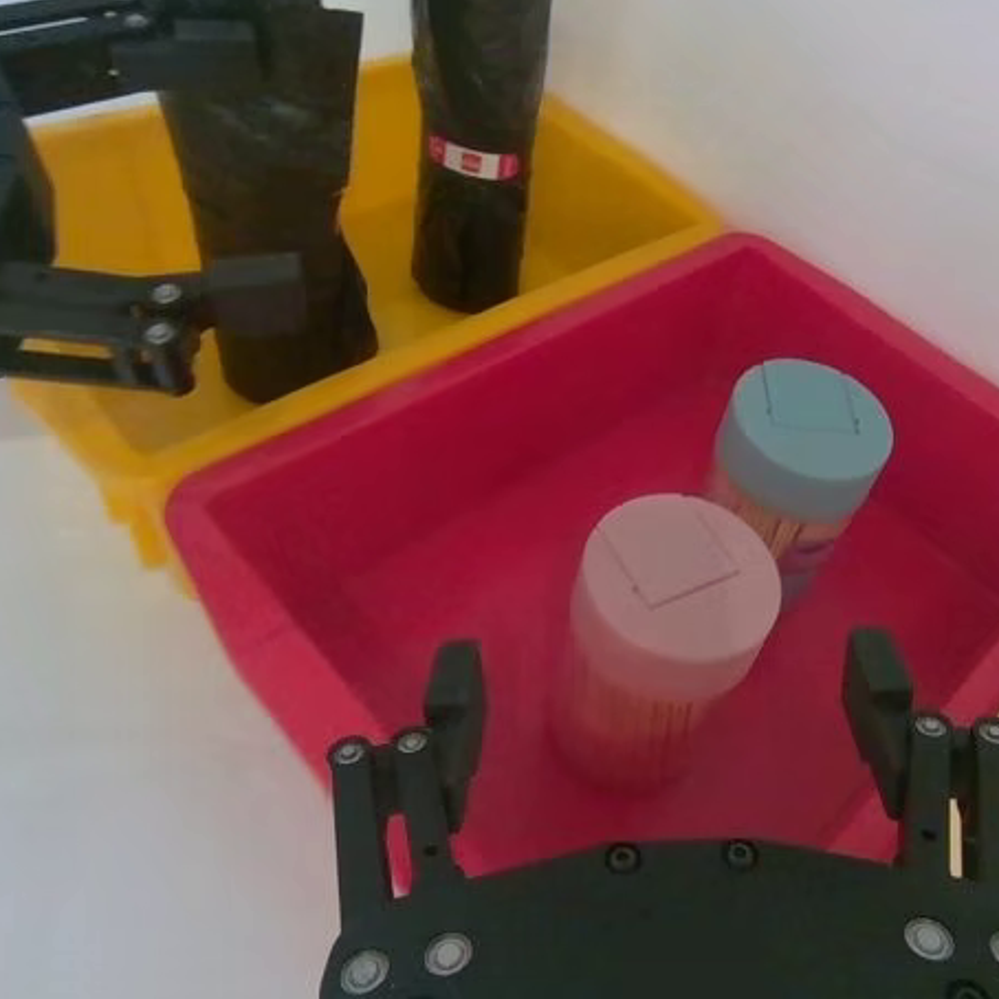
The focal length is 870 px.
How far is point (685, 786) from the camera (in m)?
0.253
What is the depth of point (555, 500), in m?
0.310
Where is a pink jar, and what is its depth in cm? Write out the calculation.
Location: (667, 606)
Edges: (571, 596), (743, 681)
Apparent span = √((743 − 571)² + (681 − 596)²) = 192 px
Real span ≈ 4.5 cm
Distance from the camera = focal length × real span ÷ apparent span = 870 × 4.5 ÷ 192 = 20.4 cm
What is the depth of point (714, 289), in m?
0.327
